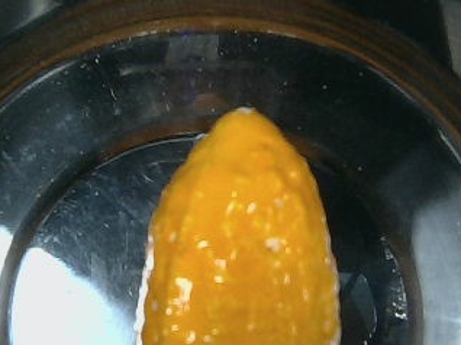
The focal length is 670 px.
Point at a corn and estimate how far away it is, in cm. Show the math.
Pixel: (237, 297)
Edge pixels: (139, 321), (338, 321)
Apparent size = 338 - 139 = 199 px
Real size ~ 4.1 cm
Distance = focal length * real size / apparent size = 670 * 4.1 / 199 = 13.8 cm
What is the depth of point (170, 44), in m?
0.187
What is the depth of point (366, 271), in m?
0.216
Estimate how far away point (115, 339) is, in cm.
20.9
